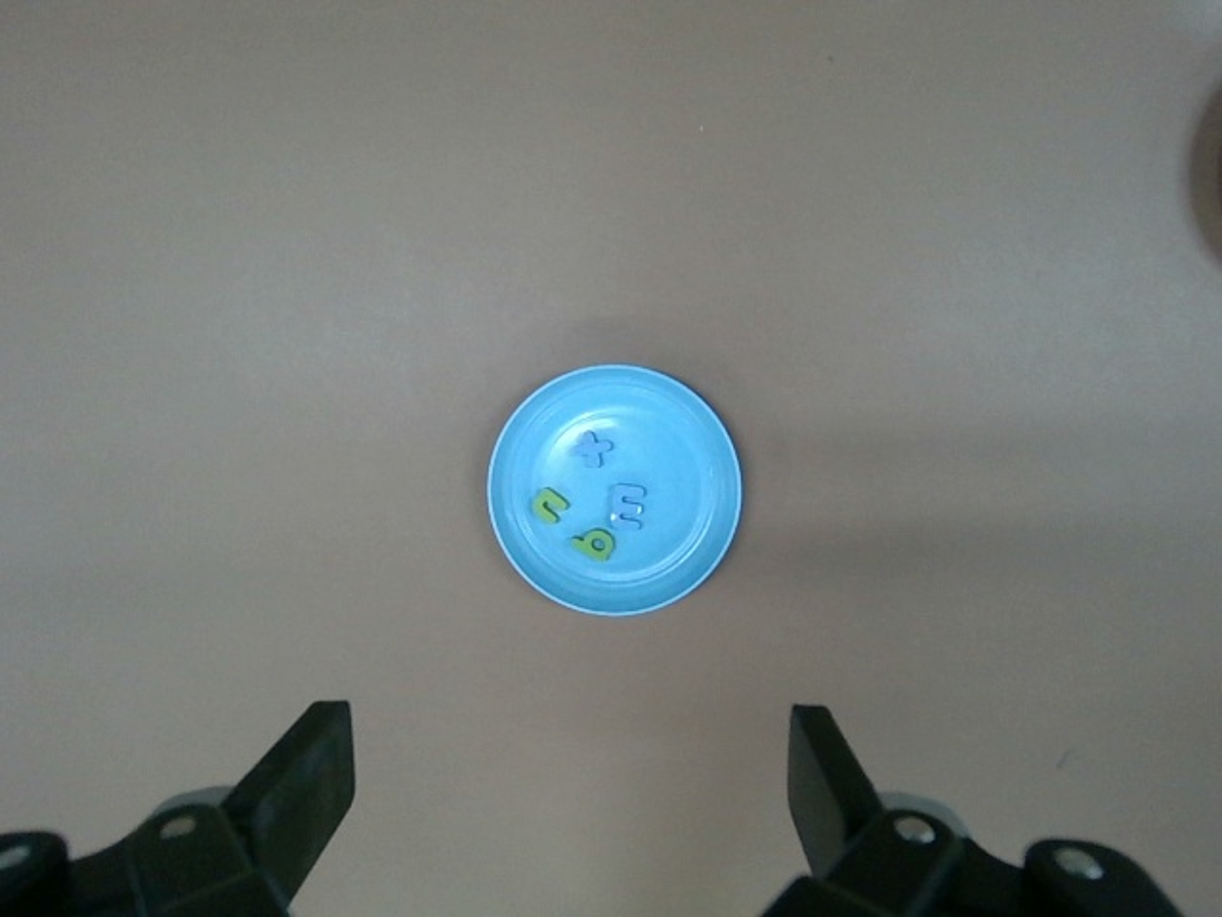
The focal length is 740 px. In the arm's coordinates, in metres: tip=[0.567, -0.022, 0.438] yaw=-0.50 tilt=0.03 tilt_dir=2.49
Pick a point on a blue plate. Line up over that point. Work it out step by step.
Blue plate: pixel (613, 476)
Where the gripper would land: (622, 498)
Offset right in the image: about -0.007 m
Offset up in the image: about 0.018 m
Image right, in the arm's axes = (cos(yaw), sin(yaw)) = (cos(-0.50), sin(-0.50)) = (0.878, -0.479)
Image up, in the arm's axes = (-sin(yaw), cos(yaw)) = (0.479, 0.878)
Move = offset right * image right + offset up * image up = -0.007 * (0.878, -0.479) + 0.018 * (0.479, 0.878) = (0.002, 0.019) m
New position = tip + move = (0.567, -0.022) + (0.002, 0.019) = (0.569, -0.003) m
Distance to move = sqrt(0.002^2 + 0.019^2) = 0.019 m
Already lined up (within 0.02 m)? 0.019 < 0.02, so yes
